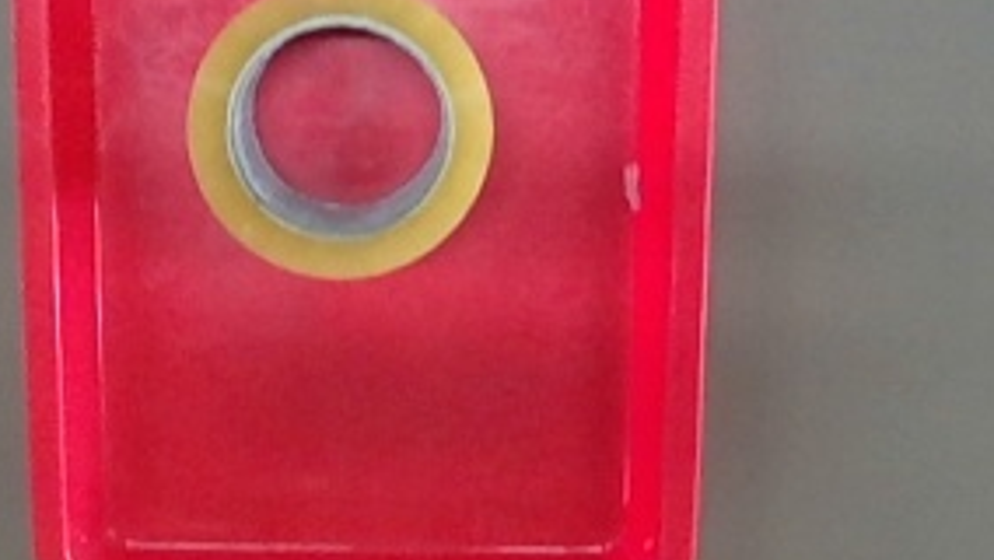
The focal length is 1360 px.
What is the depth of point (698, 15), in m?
0.53
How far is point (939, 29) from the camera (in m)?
0.54
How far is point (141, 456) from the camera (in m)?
0.57
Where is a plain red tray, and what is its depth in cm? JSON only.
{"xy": [446, 442], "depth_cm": 56.6}
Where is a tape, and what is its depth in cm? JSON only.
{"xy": [320, 239], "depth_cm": 50.3}
